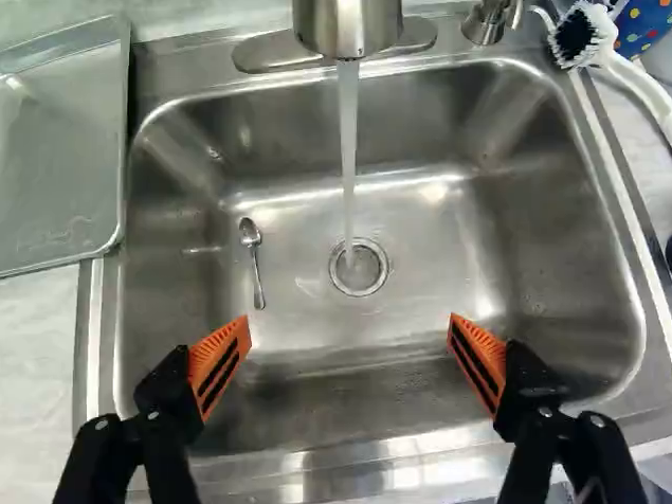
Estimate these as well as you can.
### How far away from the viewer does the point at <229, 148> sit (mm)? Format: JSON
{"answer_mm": 397}

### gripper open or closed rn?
The gripper is open.

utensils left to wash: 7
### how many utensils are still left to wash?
7 utensils

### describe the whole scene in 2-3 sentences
A stainless steel sink is seen from above, with water running from the faucet toward the drain and a small spoon lying to the left of it. A metal tray sits at the left edge of the sink, and a white brush with dark bristles is at the top right. Two orange and black gripper fingers reach in from the bottom of the view.

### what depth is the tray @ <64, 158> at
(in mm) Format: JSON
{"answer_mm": 318}

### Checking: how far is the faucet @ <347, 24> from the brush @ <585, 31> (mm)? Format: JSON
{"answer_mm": 355}

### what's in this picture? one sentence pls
A robot gripper with orange fingers is held over a stainless steel sink with the water running and a spoon lying in the basin.

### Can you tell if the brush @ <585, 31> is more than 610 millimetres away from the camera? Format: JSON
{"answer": false}

